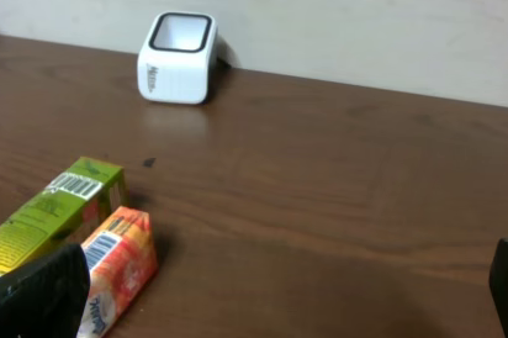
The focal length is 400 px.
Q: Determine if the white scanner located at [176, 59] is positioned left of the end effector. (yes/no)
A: yes
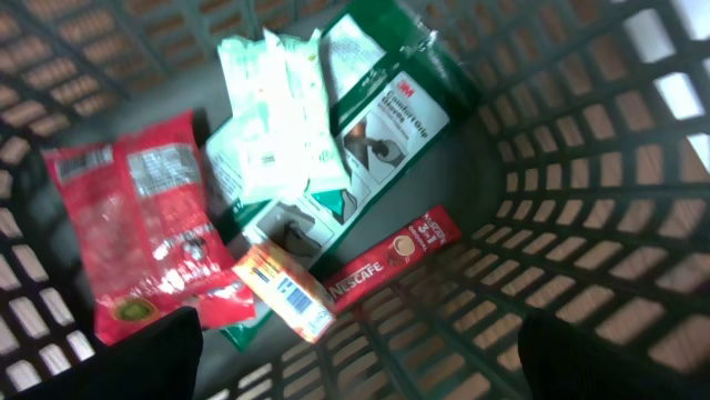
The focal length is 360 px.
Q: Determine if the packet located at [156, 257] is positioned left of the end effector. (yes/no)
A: yes
